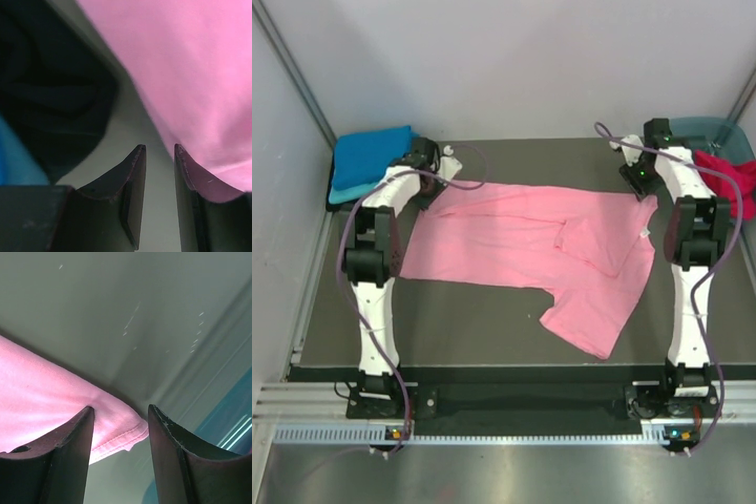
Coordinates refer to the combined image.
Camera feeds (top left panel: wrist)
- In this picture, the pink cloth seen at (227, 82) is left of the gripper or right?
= right
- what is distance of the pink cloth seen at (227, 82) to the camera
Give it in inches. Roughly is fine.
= 5
